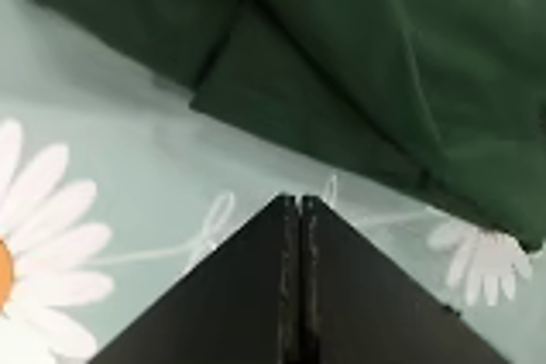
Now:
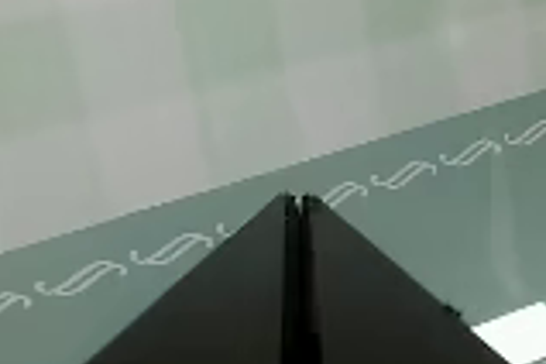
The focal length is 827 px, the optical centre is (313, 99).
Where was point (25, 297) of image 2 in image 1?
out of view
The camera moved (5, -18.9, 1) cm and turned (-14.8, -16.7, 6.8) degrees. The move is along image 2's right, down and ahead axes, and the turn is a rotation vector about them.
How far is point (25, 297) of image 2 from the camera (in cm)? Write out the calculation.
Same point in image 1: out of view, so can't triangulate
Estimated depth ≈ 29.6 cm
